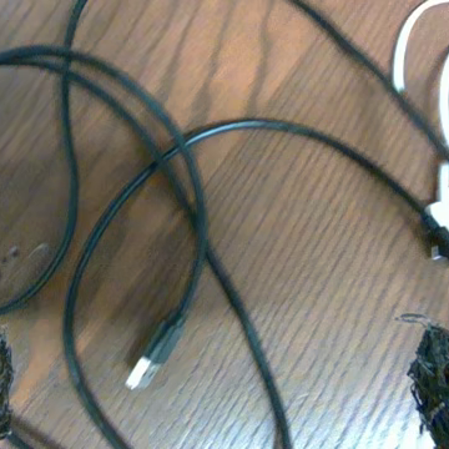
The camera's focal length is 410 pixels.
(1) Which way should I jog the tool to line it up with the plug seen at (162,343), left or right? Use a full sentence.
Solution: With respect to the fingers, the plug seen at (162,343) is located on the left.
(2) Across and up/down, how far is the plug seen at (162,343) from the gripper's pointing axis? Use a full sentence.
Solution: It's 1.7 cm to the left and 4.1 cm down in the gripper's frame.
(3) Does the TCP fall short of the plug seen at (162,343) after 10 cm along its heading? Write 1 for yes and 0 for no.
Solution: 0
